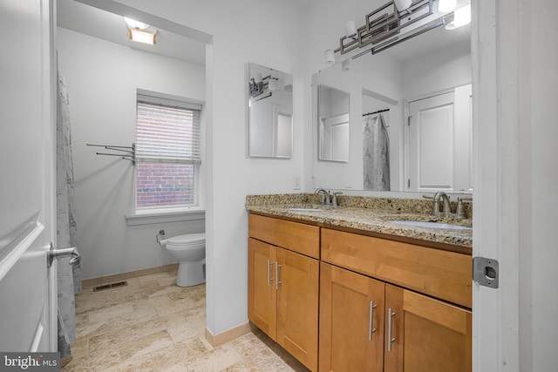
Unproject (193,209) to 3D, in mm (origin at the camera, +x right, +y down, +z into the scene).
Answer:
(-1112, 305, 3287)

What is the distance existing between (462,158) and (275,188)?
1.24 metres

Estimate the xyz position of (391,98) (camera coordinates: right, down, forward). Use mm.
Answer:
(749, -579, 1685)

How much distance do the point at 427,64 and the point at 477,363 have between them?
1.52m

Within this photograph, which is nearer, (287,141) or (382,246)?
(382,246)

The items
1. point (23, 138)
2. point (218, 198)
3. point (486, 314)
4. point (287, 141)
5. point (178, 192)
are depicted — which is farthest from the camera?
point (178, 192)

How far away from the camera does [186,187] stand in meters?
3.34

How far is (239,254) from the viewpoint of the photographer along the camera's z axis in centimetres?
184

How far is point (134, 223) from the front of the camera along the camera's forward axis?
2842mm

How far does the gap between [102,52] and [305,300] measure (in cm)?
308

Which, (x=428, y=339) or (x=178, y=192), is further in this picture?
(x=178, y=192)

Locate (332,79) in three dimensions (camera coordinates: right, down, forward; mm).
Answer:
(433, -859, 2049)

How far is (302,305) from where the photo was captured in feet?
4.61

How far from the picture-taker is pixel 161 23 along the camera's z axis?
1.56m

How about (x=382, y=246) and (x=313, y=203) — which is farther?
(x=313, y=203)

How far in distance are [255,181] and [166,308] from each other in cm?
136

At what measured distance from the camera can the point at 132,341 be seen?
5.70 feet

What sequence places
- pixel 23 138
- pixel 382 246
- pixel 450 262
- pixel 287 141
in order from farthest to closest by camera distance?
1. pixel 287 141
2. pixel 382 246
3. pixel 450 262
4. pixel 23 138

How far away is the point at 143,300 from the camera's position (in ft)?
7.64

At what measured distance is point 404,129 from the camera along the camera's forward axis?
1625 millimetres

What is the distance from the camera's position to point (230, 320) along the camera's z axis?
5.88 ft

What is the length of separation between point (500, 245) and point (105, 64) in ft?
11.2

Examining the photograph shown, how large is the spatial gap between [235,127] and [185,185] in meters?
1.81
